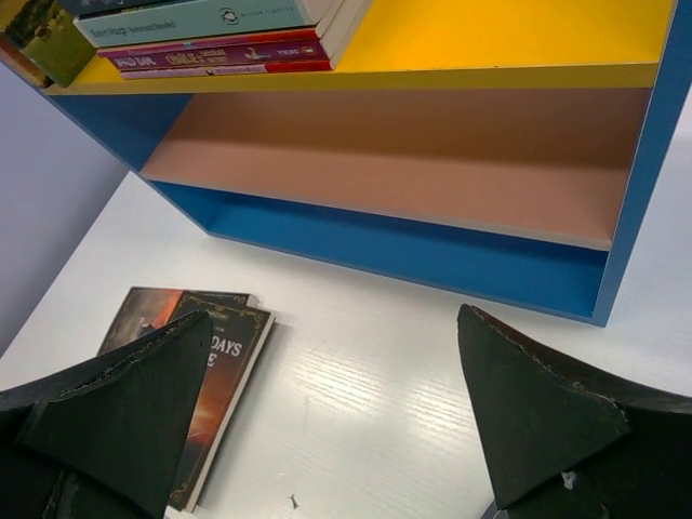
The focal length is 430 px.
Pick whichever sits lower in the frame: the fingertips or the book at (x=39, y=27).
The fingertips.
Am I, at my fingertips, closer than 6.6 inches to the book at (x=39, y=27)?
No.
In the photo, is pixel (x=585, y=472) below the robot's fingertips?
Yes.
